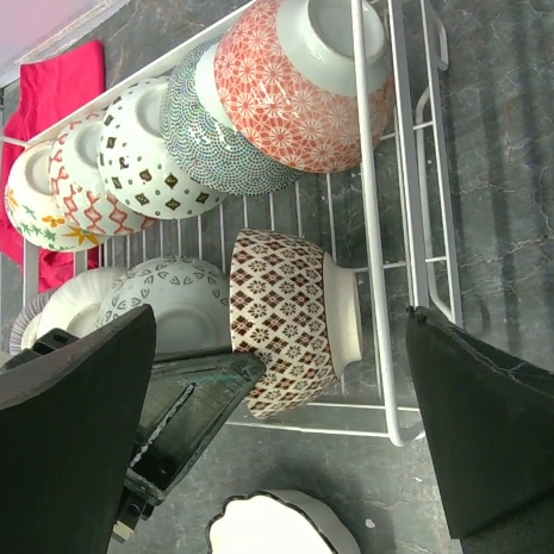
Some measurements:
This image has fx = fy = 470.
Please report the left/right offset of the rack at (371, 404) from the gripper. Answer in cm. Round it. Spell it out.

Right seven centimetres

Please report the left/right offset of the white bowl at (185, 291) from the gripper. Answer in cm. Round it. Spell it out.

Left seven centimetres

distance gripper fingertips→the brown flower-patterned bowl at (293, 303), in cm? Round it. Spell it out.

Eight centimetres

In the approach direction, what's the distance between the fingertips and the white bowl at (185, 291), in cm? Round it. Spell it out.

Eleven centimetres

